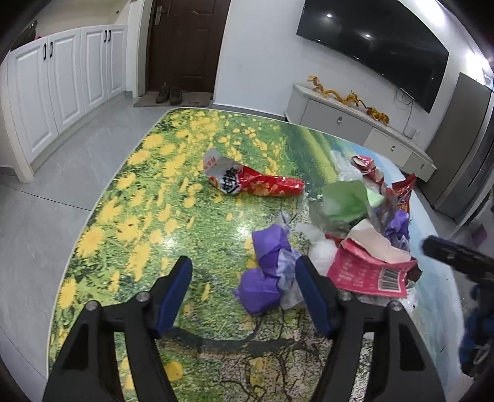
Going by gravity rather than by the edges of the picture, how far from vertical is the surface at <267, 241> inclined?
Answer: Around 52 deg
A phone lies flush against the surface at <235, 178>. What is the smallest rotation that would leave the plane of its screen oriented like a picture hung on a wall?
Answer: Around 62 deg
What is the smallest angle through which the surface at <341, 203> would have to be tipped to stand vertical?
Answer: Around 26 deg
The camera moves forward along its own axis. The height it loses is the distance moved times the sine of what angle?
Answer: Around 46 deg
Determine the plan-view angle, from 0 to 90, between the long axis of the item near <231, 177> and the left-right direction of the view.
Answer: Around 4 deg
